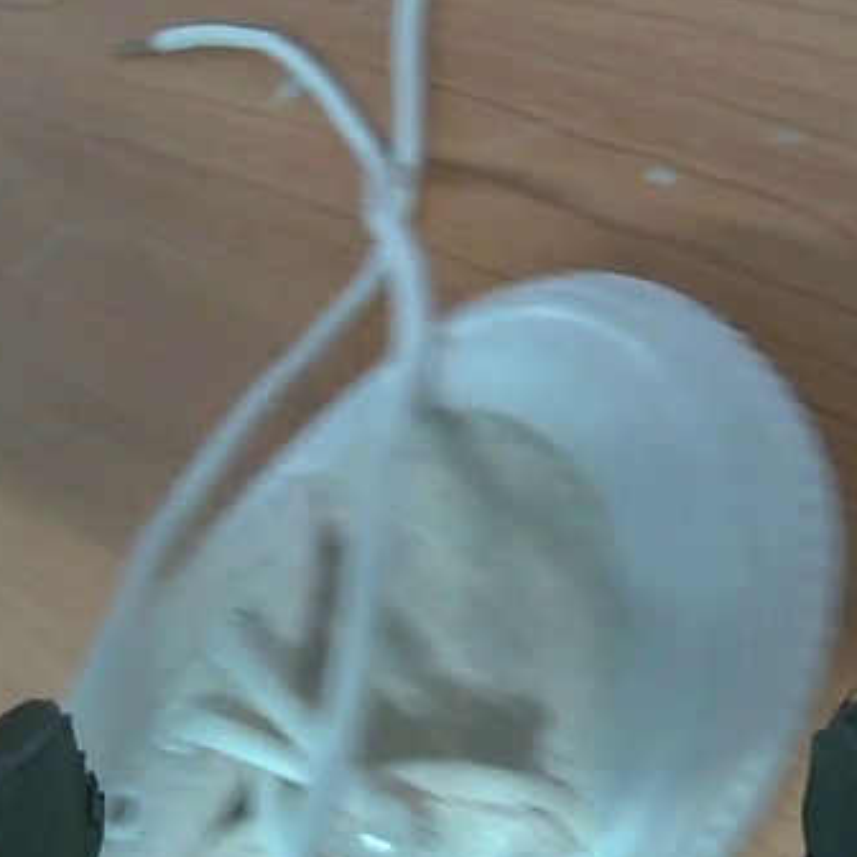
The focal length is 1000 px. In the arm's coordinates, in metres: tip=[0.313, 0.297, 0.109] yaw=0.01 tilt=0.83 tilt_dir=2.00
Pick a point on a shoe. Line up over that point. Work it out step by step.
Shoe: pixel (434, 733)
Going straight down, the gripper lands at: (598, 739)
Gap right in the picture ≈ -0.024 m
Gap up in the picture ≈ 0.000 m
Picture right, in the arm's axes = (cos(yaw), sin(yaw)) = (cos(0.01), sin(0.01)) = (1.000, 0.010)
Picture up, in the arm's axes = (-sin(yaw), cos(yaw)) = (-0.010, 1.000)
Move = gap right · picture right + gap up · picture up = -0.024 · (1.000, 0.010) + 0.000 · (-0.010, 1.000) = (-0.024, 0.000) m
Goal = tip + move = (0.313, 0.297) + (-0.024, 0.000) = (0.289, 0.297) m
Length of the move = √((-0.024)² + 0.000²) = 0.024 m
Lined up to begin with (within 0.02 m)? 0.024 ≥ 0.02, so no
